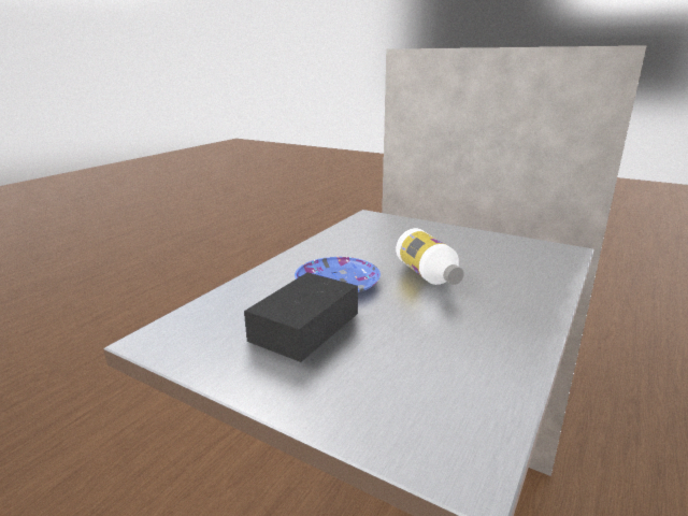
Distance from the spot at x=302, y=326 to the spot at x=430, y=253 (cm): 28.0 centimetres
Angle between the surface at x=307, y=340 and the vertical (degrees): 0 degrees
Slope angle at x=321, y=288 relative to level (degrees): 0 degrees
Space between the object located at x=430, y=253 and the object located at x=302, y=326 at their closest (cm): 13.9 centimetres
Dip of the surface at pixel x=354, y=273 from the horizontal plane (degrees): 2 degrees
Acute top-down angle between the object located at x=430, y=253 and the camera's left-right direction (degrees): 69 degrees
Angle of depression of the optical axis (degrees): 23 degrees
